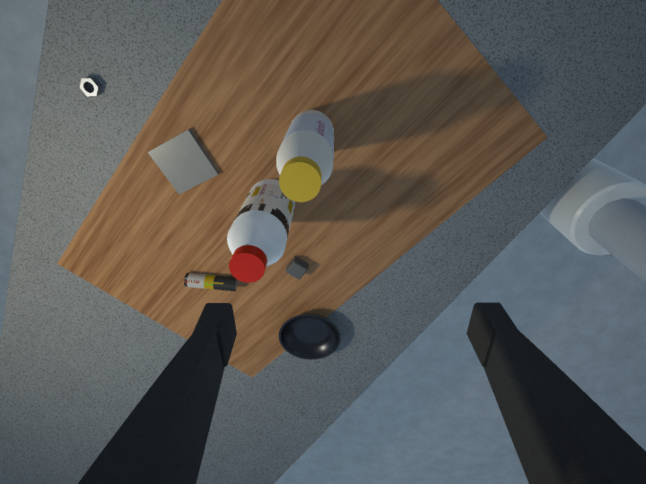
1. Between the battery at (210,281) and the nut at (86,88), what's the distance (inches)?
9.6
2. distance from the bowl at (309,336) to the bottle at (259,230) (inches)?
10.0
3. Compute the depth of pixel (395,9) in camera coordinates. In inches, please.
12.7
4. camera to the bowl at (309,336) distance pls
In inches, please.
20.6
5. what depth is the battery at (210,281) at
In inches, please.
18.2
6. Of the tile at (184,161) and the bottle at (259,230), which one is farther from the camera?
tile
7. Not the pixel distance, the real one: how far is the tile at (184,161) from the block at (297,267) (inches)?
6.9
